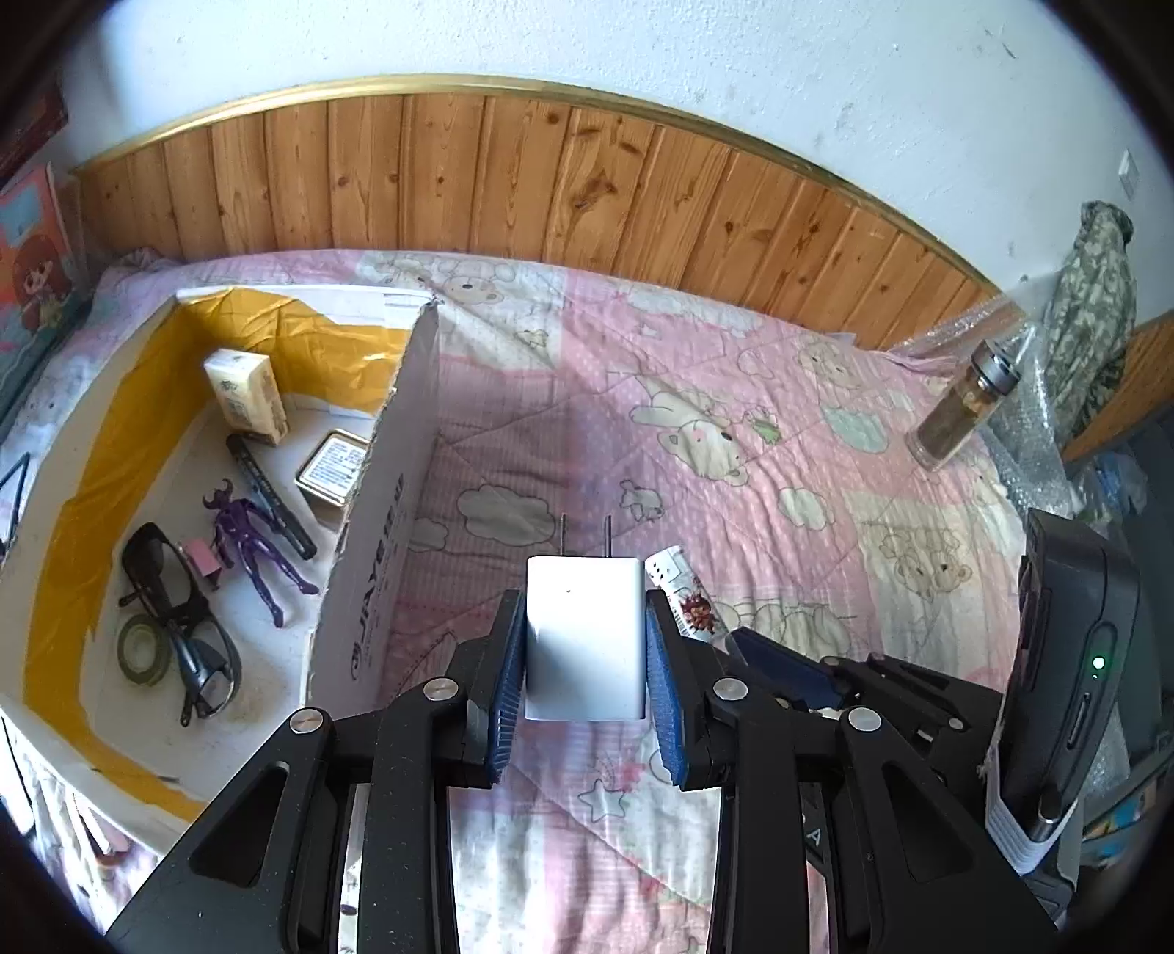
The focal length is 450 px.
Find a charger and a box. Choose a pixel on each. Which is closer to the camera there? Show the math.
Charger: pixel (585, 632), depth ≈ 10.7 cm
Box: pixel (382, 470), depth ≈ 18.6 cm
Compare the depths: 10.7 < 18.6
Answer: charger
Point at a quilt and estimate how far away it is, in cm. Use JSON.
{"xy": [734, 441], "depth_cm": 39.5}
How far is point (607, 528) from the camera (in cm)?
31.7
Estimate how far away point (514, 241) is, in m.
0.488
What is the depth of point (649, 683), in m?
0.100
